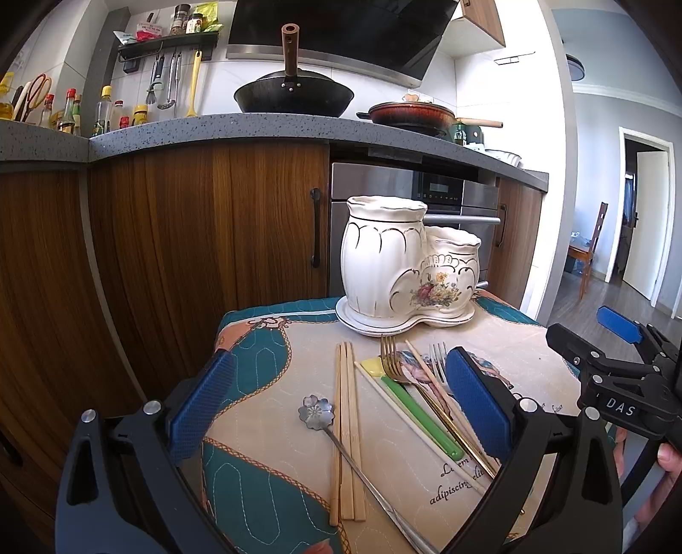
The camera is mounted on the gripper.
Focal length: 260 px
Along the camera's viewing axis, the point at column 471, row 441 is 0.157 meters out.
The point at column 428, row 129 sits 0.754 meters from the camera.
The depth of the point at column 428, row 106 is 0.685 meters.
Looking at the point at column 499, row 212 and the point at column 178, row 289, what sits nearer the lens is the point at column 178, row 289.
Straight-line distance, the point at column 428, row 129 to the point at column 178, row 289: 0.871 meters.
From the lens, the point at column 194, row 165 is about 0.360 meters away.
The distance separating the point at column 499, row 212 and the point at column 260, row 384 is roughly 0.869 meters.
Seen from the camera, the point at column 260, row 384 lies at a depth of 0.217 meters.
